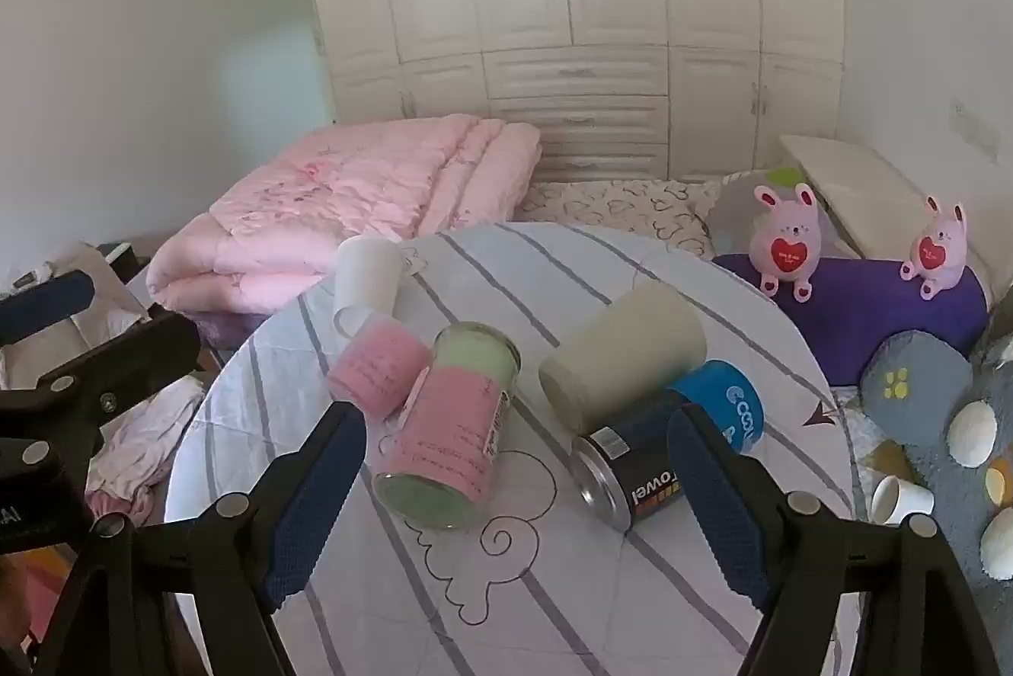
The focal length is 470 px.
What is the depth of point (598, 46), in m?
1.746
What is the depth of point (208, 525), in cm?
6.3
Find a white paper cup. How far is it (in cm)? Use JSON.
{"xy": [369, 262], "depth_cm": 42.7}
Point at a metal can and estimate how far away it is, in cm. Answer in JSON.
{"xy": [436, 475], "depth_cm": 23.5}
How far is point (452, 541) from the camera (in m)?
0.259
